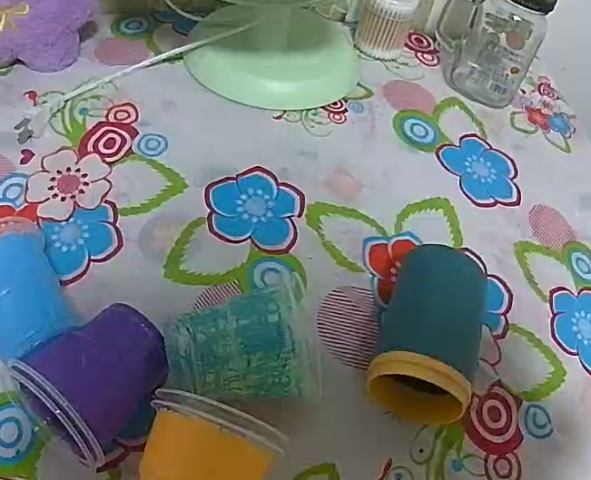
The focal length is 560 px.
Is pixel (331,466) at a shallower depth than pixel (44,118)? yes
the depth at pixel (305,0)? 15.9in
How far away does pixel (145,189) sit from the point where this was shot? 16.7in
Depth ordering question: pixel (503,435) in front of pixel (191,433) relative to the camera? no
